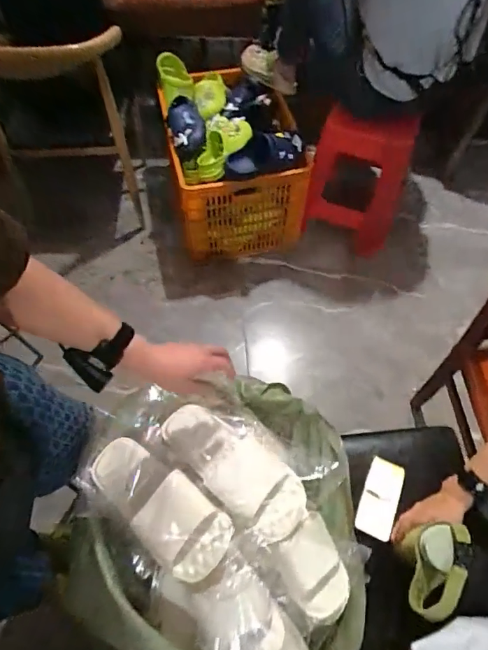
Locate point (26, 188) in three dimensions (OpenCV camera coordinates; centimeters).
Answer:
(-88.7, -55.8, 179.4)

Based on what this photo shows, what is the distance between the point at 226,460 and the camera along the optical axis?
2.310 feet

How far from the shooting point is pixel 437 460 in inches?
38.80

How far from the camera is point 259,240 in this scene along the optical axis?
1810 mm

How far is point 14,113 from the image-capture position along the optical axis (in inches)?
58.30

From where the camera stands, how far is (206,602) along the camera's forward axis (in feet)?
1.98

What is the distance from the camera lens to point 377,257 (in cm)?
203.2

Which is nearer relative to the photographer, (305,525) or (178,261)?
(305,525)

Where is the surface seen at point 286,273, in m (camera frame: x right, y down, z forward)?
(0.181, -0.216, 1.849)

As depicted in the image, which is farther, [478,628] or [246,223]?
[246,223]

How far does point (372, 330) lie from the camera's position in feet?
5.67

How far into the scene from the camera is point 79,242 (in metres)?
1.87

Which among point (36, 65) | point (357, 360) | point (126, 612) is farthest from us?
point (357, 360)

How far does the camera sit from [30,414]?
2.200 ft

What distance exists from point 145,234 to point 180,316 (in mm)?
434

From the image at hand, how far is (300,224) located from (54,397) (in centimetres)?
125.3

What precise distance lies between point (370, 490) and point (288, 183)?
1054 mm

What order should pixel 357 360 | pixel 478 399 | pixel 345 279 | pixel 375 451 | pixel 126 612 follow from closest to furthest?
pixel 126 612 < pixel 375 451 < pixel 478 399 < pixel 357 360 < pixel 345 279

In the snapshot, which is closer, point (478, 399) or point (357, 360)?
point (478, 399)

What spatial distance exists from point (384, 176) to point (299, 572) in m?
1.65

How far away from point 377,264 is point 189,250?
0.86 m

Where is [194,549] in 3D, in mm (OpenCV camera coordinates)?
(-73, 328, 641)

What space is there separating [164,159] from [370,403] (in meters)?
1.53
